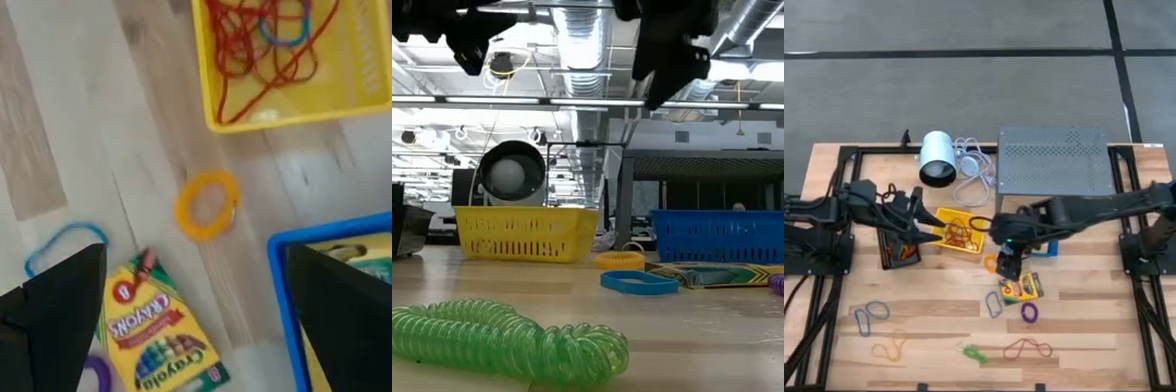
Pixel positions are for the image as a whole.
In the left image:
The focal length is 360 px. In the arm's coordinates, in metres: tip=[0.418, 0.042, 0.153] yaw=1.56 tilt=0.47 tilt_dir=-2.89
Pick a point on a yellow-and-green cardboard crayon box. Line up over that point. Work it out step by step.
Yellow-and-green cardboard crayon box: at (162, 333)
Spot straight below the gripper: (205, 240)
Offset right in the picture ≈ -0.032 m
Offset up in the picture ≈ -0.068 m
Picture right, in the arm's axes = (cos(yaw), sin(yaw)) = (cos(1.56), sin(1.56)) = (0.011, 1.000)
Picture up, in the arm's axes = (-sin(yaw), cos(yaw)) = (-1.000, 0.011)
Move = offset right × picture right + offset up × picture up = -0.032 × (0.011, 1.000) + (-0.068) × (-1.000, 0.011) = (0.068, -0.033) m
New position = tip + move = (0.418, 0.042) + (0.068, -0.033) = (0.486, 0.009) m
Length of the move = √(0.068² + (-0.033)²) = 0.076 m
Lined up to begin with (within 0.02 m)? 0.076 ≥ 0.02, so no
